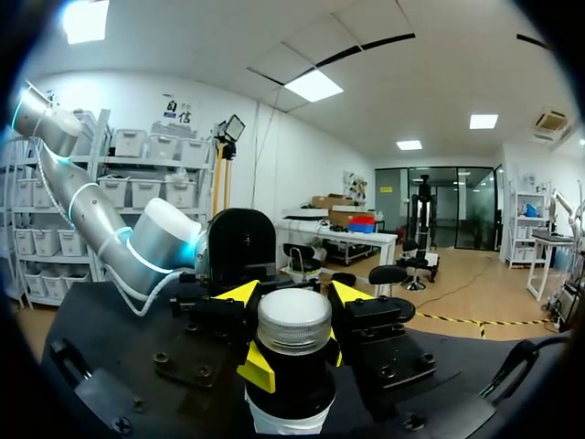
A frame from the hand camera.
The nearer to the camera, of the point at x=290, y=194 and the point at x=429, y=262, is the point at x=429, y=262.
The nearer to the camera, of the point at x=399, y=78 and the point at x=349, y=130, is the point at x=399, y=78.
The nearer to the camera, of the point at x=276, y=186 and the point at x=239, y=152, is the point at x=239, y=152.
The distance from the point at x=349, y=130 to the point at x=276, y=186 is 1.97 m.
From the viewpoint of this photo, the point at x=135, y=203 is 1.12 m away.
